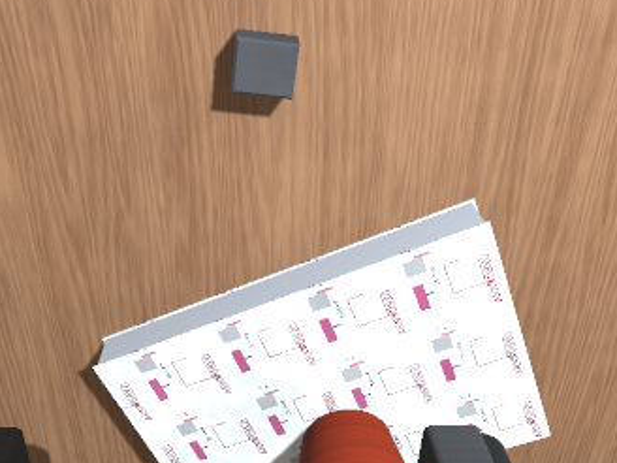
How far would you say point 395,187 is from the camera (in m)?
0.381

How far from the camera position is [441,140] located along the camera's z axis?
37.1 centimetres

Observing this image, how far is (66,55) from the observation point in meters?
0.338

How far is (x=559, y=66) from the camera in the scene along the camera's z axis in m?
0.359

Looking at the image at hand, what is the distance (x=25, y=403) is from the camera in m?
0.431

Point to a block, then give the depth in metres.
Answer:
(264, 64), 0.326 metres

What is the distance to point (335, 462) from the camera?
14.31 inches

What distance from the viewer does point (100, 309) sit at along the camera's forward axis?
0.403m

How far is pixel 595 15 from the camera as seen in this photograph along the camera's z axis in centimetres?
35.0

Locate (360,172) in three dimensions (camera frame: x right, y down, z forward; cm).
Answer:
(2.6, -3.1, 37.6)

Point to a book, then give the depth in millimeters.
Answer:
(322, 352), 391 millimeters
